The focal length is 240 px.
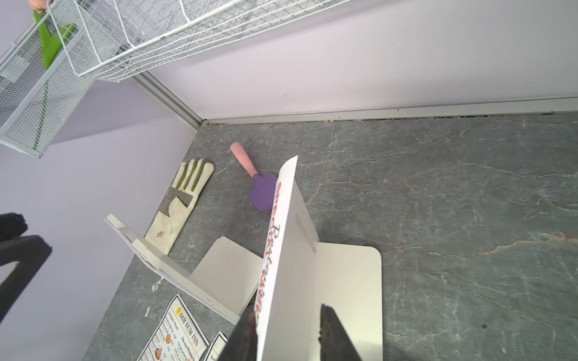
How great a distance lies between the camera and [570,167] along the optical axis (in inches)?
11.12

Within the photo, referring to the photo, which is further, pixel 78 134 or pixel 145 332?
pixel 78 134

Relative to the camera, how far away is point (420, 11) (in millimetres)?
300

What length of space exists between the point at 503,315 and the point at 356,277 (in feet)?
0.510

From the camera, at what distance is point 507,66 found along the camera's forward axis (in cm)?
30.9

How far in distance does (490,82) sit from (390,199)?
0.196 m

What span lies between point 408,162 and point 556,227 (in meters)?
0.173

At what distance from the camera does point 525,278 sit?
0.853ft

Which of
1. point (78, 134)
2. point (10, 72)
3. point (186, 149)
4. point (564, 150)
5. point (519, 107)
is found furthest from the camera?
point (186, 149)

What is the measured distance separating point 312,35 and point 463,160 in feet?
0.926

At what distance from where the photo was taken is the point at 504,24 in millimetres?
277

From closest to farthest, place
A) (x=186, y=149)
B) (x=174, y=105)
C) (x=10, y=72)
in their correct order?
(x=10, y=72) → (x=174, y=105) → (x=186, y=149)

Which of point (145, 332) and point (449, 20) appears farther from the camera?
point (145, 332)

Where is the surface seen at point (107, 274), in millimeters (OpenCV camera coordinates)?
(-484, 235, 627)

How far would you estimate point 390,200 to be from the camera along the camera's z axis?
1.205ft

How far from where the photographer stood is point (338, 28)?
0.356m

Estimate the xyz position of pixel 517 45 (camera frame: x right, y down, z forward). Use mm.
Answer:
(268, -148, 288)

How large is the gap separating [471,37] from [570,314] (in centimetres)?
29.8

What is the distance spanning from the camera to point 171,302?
1.620ft

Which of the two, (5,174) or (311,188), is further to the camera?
(5,174)

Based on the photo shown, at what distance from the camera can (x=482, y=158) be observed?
0.331 metres

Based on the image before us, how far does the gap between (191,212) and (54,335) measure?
1.379 ft

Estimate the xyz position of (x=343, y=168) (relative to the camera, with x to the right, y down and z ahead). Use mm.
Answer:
(97, -21, 434)
